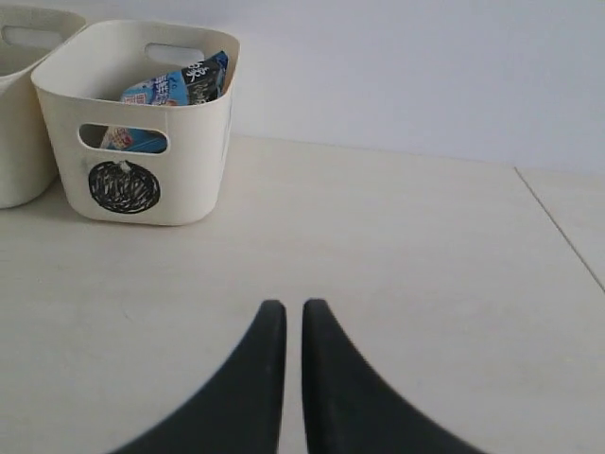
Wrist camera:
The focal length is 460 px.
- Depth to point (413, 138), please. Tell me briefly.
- I'd estimate 687 millimeters.
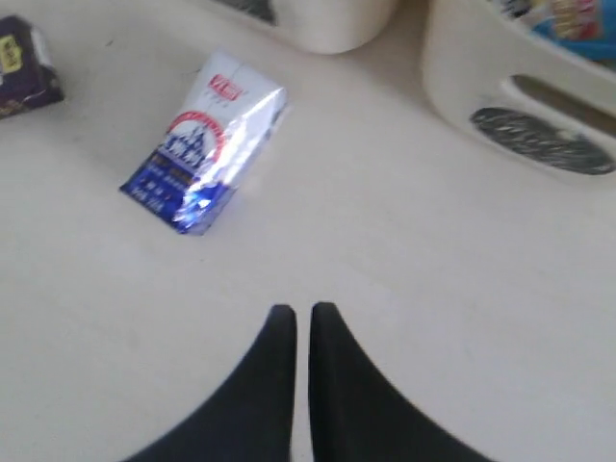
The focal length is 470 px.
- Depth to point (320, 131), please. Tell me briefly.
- I'd estimate 302 millimeters.
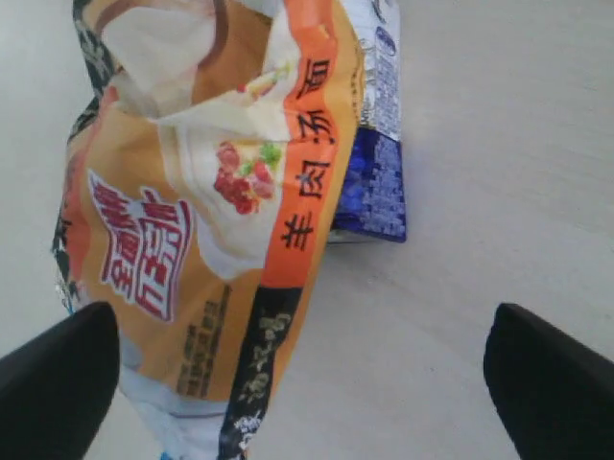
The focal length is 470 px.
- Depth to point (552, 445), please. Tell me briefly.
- I'd estimate 94 millimeters.
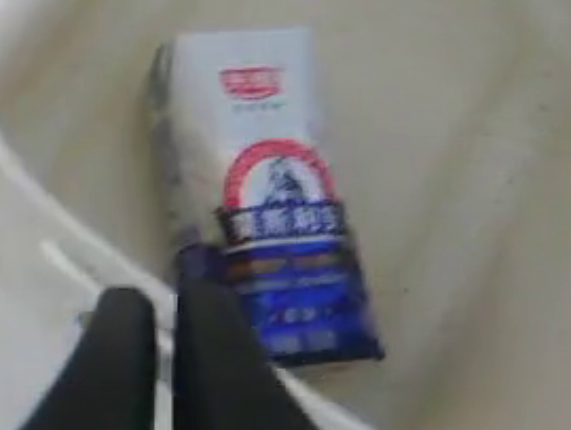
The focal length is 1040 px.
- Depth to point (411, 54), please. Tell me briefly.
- I'd estimate 380 millimeters.
